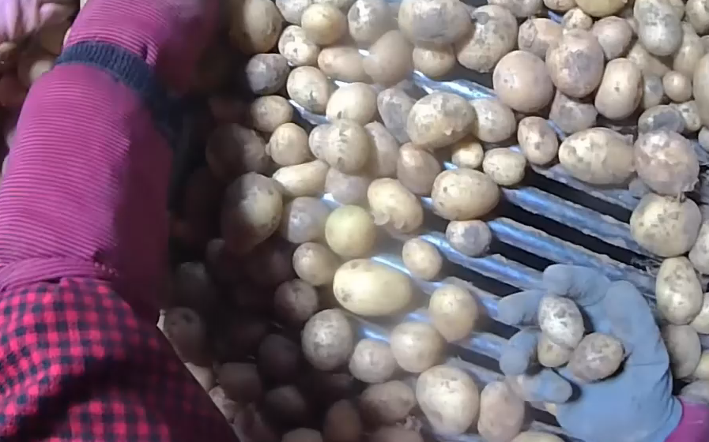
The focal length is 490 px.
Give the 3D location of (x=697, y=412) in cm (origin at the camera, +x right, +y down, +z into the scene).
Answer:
(22.8, 14.7, 25.8)

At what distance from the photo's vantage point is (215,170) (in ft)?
1.264

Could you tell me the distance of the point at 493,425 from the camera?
0.348 metres

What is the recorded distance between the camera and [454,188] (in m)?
0.335

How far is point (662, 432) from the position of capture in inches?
10.19

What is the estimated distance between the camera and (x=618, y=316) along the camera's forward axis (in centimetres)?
24.6

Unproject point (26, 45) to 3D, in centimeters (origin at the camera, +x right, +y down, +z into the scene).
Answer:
(-38.1, -17.6, 43.5)

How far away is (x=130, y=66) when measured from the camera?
0.256 m

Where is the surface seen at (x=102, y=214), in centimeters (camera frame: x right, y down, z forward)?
(-12.0, 0.1, 21.0)

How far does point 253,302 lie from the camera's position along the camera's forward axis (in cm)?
38.1

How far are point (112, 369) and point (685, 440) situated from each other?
1.086 feet

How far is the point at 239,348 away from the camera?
0.393 m

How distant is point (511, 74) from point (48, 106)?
301 millimetres

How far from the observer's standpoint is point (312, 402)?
393 millimetres
